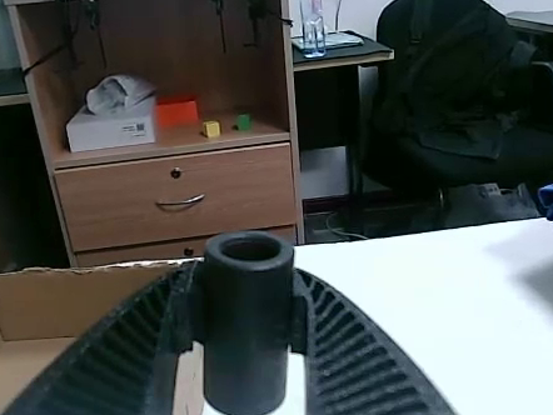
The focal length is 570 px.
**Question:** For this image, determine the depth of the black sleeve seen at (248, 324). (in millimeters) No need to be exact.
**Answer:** 129

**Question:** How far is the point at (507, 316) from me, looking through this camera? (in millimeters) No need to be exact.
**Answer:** 334

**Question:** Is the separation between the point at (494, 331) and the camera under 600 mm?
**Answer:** Yep

